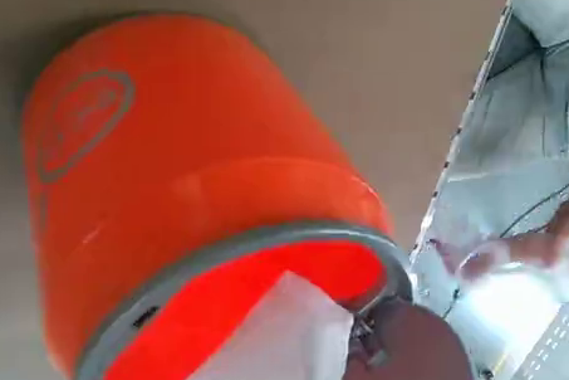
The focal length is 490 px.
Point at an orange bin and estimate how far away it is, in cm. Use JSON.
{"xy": [189, 183], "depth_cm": 18.6}
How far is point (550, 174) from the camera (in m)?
2.026
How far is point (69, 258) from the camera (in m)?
0.188
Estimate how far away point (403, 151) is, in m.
0.472
